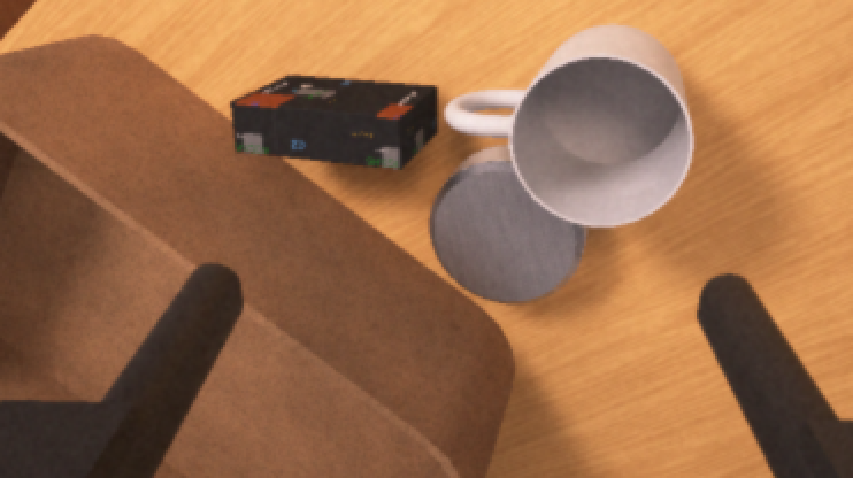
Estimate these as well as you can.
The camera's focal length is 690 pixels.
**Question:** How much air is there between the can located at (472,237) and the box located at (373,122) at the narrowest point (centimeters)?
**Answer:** 2 cm

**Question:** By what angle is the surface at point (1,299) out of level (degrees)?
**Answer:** 0 degrees

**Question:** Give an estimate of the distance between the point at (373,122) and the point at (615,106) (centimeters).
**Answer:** 12 cm

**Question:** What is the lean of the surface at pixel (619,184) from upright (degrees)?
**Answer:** 1 degree

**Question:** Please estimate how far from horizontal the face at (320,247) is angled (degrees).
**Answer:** 90 degrees

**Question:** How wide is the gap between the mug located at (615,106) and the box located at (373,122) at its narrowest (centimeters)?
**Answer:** 2 cm

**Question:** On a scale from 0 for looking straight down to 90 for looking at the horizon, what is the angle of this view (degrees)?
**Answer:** 32 degrees

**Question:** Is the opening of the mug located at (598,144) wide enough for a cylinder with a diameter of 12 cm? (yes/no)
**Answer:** no

